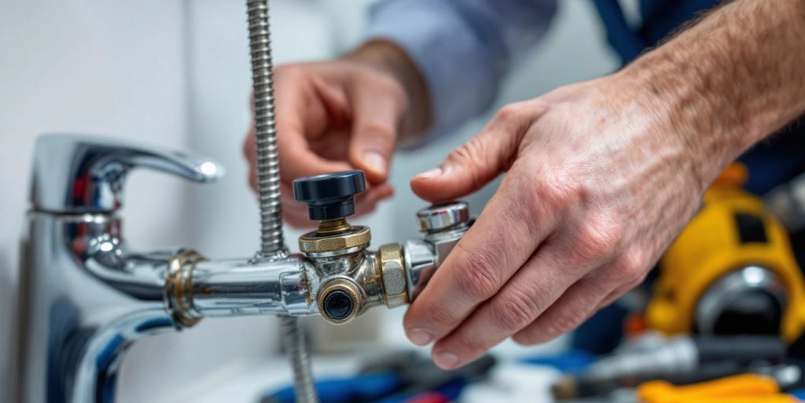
By real-world size, the winner out of the faucet lever handle at column 101, row 171 and the hexagonal nut at column 335, row 240 is the faucet lever handle.
The direct distance between the brass compression nut at column 181, row 287 and the hexagonal nut at column 335, row 240 works out to 97 mm.
Edge to edge, the faucet lever handle at column 101, row 171 spans 39 mm.
The distance from the camera to the brass compression nut at column 181, row 287 is 440 mm.
